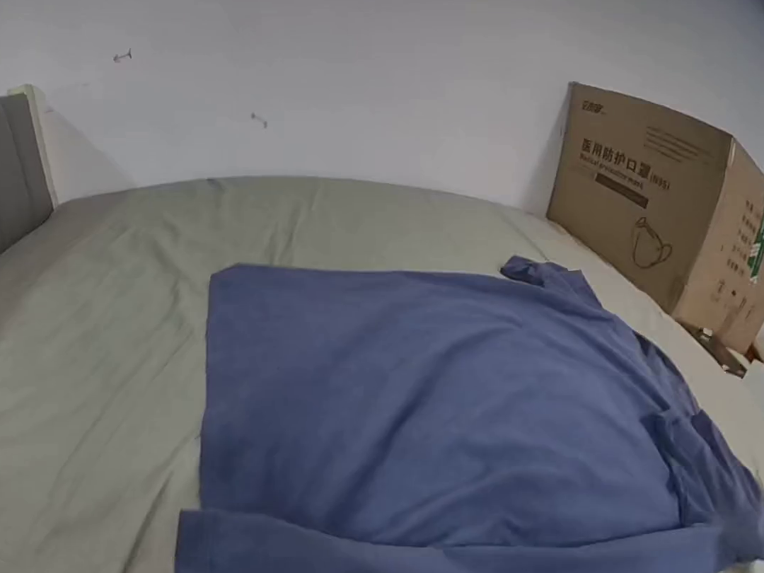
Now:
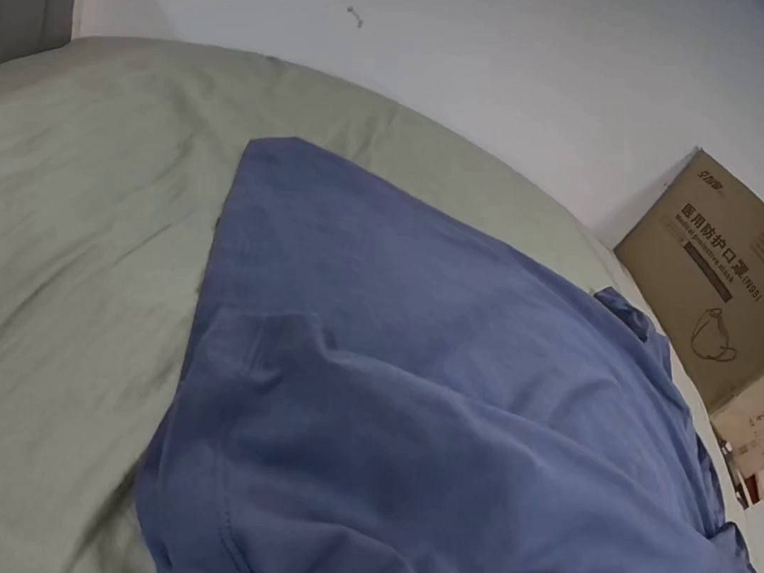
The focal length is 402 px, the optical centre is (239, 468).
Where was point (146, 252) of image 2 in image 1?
[173, 362]
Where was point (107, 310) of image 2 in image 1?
[164, 393]
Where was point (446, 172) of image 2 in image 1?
[357, 231]
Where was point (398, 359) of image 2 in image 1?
[317, 373]
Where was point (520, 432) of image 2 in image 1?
[402, 385]
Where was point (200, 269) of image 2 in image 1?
[203, 363]
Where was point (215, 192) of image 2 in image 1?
[200, 318]
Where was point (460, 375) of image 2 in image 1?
[358, 369]
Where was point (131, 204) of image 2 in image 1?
[157, 339]
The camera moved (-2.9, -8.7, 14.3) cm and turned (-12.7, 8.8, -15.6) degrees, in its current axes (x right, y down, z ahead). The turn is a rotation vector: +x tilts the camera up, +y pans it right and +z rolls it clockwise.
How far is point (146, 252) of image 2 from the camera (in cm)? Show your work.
In image 1: (173, 362)
Lens distortion: too large to triangulate
Depth by eye ≈ 16.3 cm
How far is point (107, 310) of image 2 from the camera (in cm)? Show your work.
In image 1: (164, 393)
Lens distortion: too large to triangulate
Depth by eye ≈ 14.3 cm
